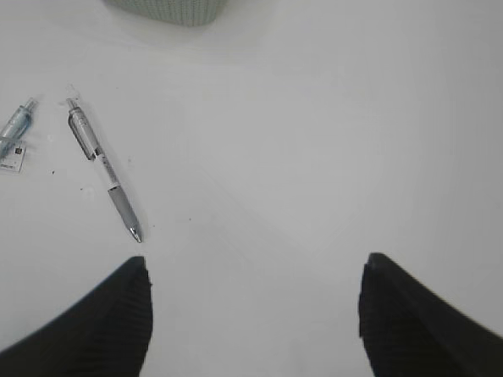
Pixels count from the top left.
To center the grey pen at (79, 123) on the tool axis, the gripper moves 15.7 cm left and 3.9 cm down.
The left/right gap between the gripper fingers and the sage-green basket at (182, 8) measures 5.8 cm left.
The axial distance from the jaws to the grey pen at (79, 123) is 27.9 cm.
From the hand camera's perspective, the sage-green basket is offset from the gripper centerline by 5.8 cm up.
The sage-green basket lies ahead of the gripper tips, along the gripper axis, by 30.5 cm.
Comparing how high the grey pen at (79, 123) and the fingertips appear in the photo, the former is higher.
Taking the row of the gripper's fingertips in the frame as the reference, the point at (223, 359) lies below it.
